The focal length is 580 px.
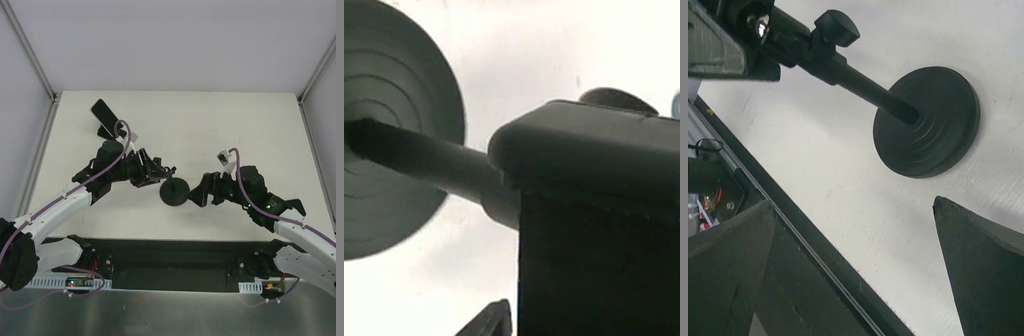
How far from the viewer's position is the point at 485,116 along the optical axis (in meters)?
0.34

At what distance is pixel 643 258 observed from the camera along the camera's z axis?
4.10 inches

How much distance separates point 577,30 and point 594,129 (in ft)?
1.01

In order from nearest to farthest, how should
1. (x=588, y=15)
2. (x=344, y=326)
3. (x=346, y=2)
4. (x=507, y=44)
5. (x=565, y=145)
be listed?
(x=565, y=145), (x=346, y=2), (x=344, y=326), (x=507, y=44), (x=588, y=15)

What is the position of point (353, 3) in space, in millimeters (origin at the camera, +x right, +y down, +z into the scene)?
(-64, -67, 264)

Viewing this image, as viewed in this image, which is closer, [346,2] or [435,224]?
[346,2]

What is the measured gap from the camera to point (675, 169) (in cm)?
8.6

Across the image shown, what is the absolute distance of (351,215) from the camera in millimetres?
267

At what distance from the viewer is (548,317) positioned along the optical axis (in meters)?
0.12

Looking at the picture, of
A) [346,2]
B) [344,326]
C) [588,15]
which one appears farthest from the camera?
[588,15]

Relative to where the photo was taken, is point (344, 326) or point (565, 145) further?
point (344, 326)

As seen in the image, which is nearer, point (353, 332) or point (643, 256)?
point (643, 256)

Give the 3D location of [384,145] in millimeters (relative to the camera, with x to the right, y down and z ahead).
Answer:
(-50, -8, 247)

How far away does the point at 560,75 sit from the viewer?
38.5cm

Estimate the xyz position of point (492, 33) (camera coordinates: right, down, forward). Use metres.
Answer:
(-0.009, -0.073, 0.336)

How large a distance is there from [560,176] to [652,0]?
39.9 cm

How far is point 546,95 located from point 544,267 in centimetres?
27.1

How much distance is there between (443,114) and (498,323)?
0.623 ft

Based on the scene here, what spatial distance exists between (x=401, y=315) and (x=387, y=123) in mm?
102

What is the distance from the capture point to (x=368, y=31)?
10.54 inches

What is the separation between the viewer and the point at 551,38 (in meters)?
0.37

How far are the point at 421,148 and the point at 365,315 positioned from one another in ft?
0.37

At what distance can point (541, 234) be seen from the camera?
11.0 cm
